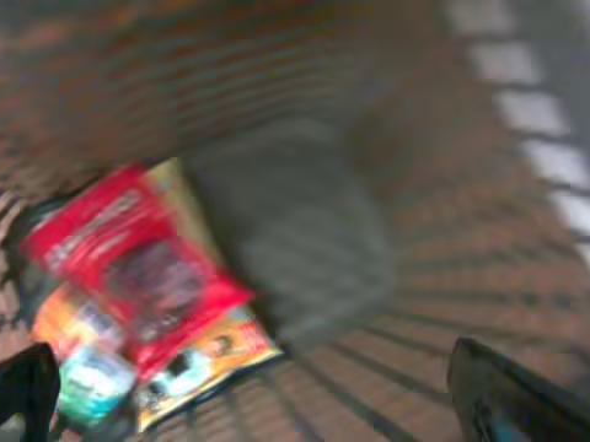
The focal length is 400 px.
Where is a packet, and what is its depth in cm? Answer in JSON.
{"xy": [110, 244], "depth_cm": 33.6}
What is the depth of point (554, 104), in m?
0.230
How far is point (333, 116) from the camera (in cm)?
42.1
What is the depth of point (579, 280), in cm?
23.8
